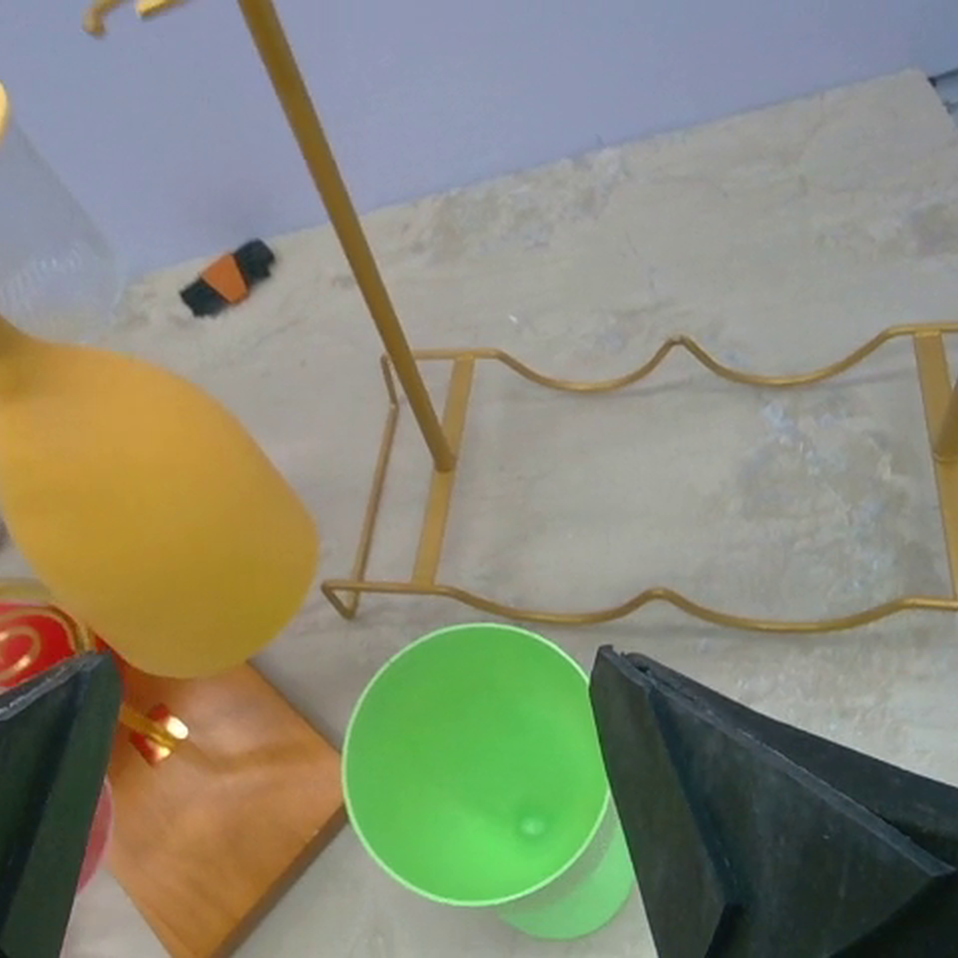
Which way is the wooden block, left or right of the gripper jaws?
left
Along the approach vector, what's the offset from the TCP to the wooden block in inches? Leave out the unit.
3.7
